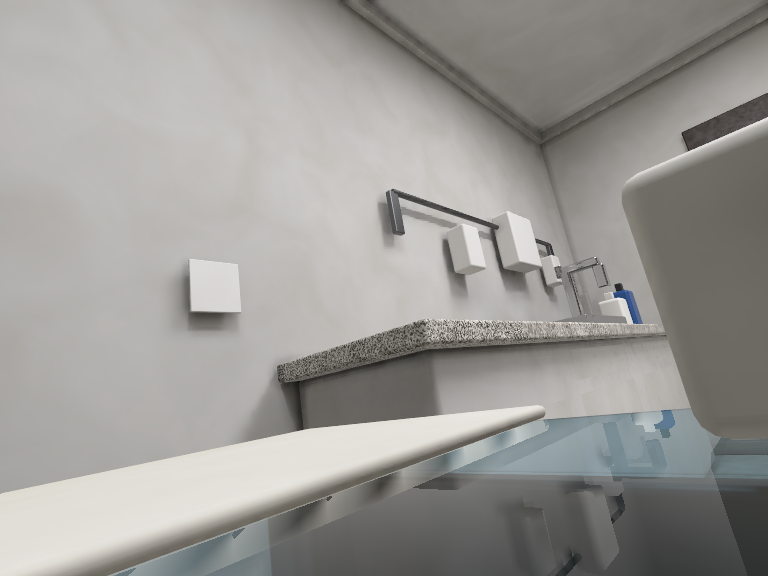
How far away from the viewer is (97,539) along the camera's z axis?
0.305 ft

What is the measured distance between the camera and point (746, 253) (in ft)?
0.382

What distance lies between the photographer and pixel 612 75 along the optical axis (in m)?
3.333

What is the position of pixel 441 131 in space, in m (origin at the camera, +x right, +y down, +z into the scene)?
(0.374, -1.018, 2.637)

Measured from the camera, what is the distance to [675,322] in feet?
0.420

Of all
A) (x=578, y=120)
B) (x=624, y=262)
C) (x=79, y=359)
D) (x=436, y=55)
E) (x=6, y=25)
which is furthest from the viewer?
(x=578, y=120)

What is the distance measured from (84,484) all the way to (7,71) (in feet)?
4.347

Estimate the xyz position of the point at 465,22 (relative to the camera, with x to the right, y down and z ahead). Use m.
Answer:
(0.526, -1.713, 2.615)

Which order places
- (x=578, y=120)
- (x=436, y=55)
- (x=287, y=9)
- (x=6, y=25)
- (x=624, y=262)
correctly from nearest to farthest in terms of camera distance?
(x=6, y=25) → (x=287, y=9) → (x=436, y=55) → (x=624, y=262) → (x=578, y=120)

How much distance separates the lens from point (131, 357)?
3.443 ft

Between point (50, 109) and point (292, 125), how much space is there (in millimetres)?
826

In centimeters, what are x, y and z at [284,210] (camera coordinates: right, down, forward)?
(-37.8, -29.5, 154.1)

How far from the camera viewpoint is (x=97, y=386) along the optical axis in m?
0.982

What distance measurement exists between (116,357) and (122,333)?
0.063m

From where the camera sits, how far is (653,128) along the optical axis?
3336 mm

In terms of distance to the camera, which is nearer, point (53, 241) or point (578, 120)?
point (53, 241)

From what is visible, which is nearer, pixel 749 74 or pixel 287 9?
pixel 287 9

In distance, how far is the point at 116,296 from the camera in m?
1.066

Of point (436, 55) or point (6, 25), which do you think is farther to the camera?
point (436, 55)

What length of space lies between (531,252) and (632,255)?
4.277 feet

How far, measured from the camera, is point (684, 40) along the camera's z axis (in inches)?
121.29

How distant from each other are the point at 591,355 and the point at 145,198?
5.765ft

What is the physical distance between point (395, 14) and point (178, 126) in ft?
5.843
